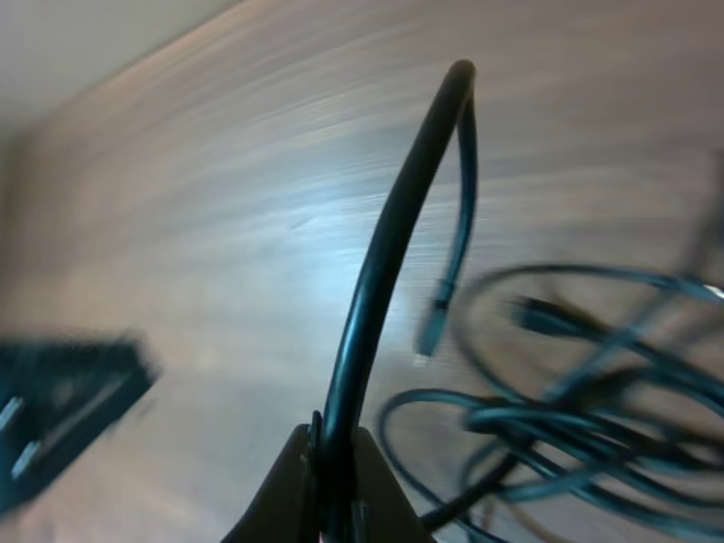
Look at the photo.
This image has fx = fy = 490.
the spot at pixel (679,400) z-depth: 25.3 cm
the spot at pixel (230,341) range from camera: 45.5 cm
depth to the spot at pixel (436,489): 32.2 cm
